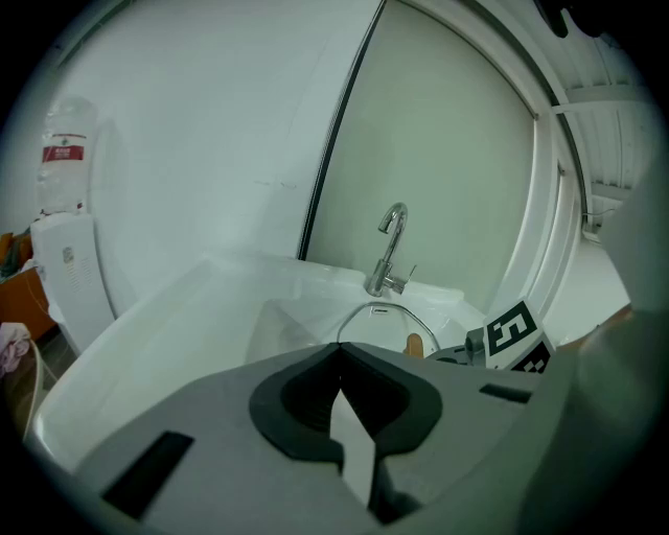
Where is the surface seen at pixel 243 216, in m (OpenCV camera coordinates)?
(-0.259, -0.139, 0.393)

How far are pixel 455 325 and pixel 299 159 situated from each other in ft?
2.35

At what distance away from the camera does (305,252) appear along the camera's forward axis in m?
0.60

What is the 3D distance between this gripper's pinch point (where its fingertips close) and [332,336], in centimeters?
32.3

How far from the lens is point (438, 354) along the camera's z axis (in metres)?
0.19

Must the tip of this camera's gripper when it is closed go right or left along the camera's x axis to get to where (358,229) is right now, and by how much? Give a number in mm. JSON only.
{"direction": "right", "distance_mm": 78}

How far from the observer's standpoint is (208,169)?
0.33 meters

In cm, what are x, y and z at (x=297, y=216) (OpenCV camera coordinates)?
(-10.5, -13.6, 41.3)

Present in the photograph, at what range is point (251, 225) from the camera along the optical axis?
404 millimetres

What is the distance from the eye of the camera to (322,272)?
0.47 meters

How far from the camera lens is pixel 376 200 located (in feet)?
1.89

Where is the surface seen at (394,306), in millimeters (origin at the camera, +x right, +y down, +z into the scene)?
(172, 118, 440)

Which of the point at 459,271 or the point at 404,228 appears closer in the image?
the point at 404,228

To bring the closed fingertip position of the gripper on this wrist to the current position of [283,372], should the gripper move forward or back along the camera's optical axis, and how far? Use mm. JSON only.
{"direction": "back", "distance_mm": 47}

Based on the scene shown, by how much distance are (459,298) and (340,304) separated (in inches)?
24.55

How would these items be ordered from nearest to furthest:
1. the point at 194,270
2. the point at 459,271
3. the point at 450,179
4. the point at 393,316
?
the point at 194,270
the point at 393,316
the point at 450,179
the point at 459,271

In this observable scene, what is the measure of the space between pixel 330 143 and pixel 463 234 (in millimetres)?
780

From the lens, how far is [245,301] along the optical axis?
29.8cm

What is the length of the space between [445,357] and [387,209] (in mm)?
552

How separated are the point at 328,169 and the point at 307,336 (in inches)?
21.51

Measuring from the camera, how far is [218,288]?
0.978 ft

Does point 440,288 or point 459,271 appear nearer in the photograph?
point 440,288

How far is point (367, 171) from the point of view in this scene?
53.5cm

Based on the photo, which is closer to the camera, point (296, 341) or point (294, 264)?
point (296, 341)

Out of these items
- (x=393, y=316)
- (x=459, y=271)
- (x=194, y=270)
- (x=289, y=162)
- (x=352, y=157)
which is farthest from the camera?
(x=459, y=271)

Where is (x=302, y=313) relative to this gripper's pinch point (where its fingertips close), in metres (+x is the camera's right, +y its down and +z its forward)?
(-0.090, 0.063, 0.264)

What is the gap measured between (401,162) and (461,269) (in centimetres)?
67.3
